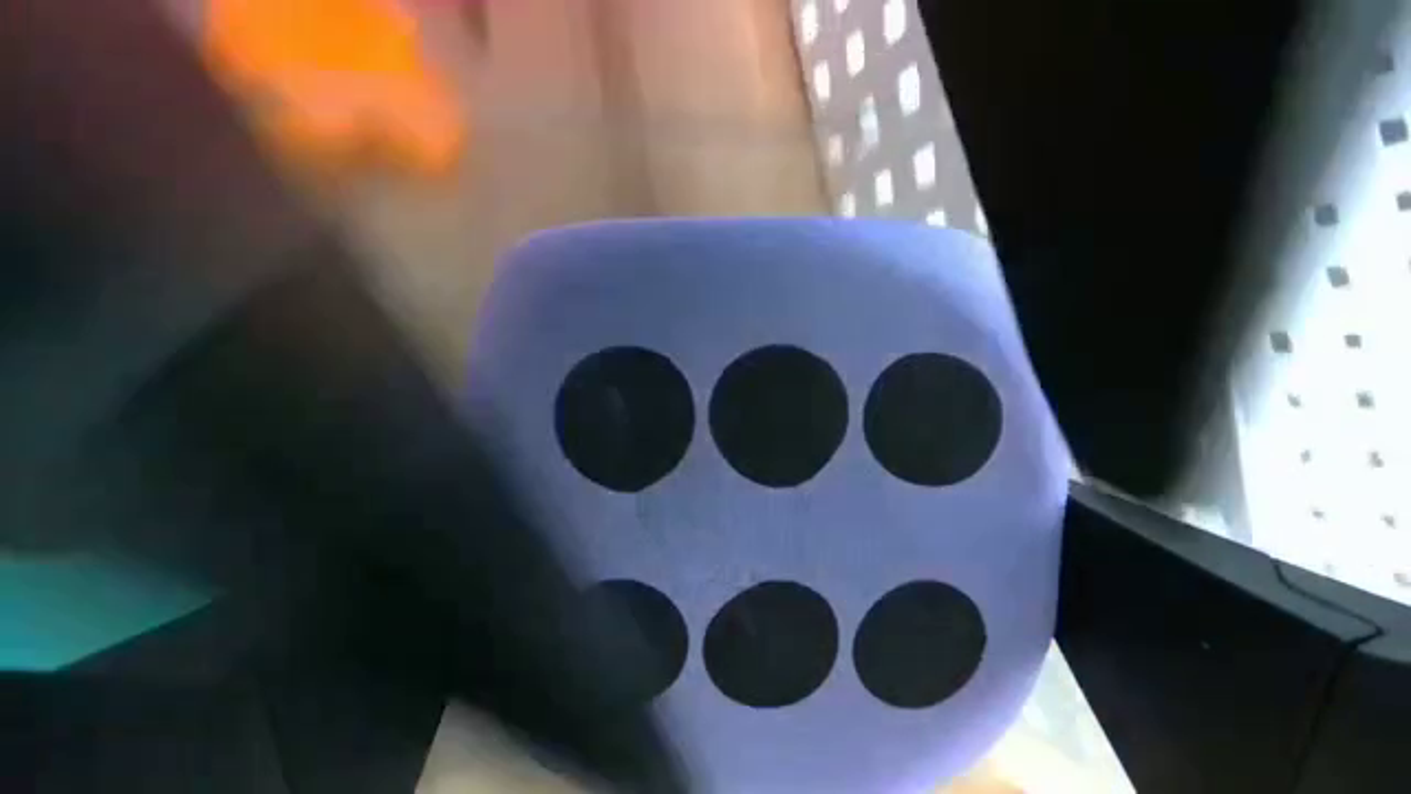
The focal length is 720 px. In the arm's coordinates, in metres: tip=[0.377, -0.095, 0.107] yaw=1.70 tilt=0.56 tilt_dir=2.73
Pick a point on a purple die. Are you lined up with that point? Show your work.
Purple die: at (761, 530)
Spot straight below the gripper: (771, 516)
Error right in the image ≈ -0.008 m
Error up in the image ≈ -0.001 m
Image right, in the arm's axes = (cos(yaw), sin(yaw)) = (cos(1.70), sin(1.70)) = (-0.129, 0.992)
Image up, in the arm's axes = (-sin(yaw), cos(yaw)) = (-0.992, -0.129)
Move = error right × image right + error up × image up = -0.008 × (-0.129, 0.992) + (-0.001) × (-0.992, -0.129) = (0.002, -0.008) m
New position = tip + move = (0.377, -0.095) + (0.002, -0.008) = (0.379, -0.103) m
Distance to move = √(0.002² + (-0.008)²) = 0.008 m
Lined up (within 0.02 m)? 0.008 < 0.02, so yes
